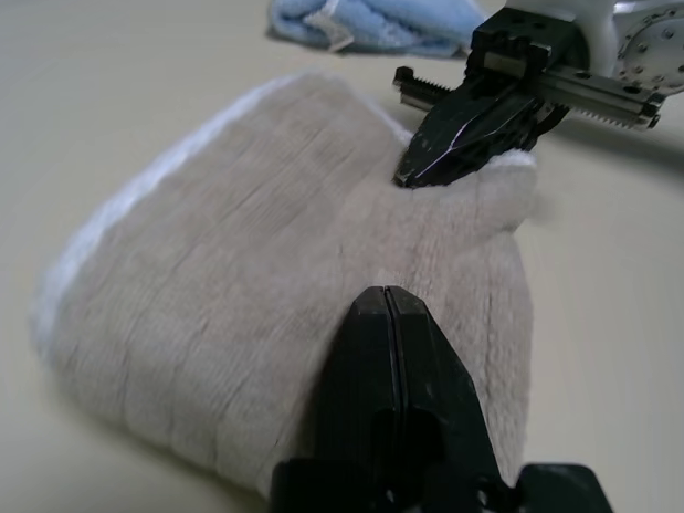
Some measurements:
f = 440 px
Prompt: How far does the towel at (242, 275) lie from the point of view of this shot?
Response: I'd estimate 6.3 in.

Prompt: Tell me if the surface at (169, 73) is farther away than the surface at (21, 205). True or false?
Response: true

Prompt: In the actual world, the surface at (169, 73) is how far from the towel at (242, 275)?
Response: My estimate is 8.6 in.

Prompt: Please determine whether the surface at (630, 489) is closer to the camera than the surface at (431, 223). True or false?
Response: true

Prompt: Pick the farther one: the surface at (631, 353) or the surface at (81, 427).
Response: Probably the surface at (631, 353).

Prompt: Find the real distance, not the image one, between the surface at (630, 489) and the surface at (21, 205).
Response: roughly 10.6 in

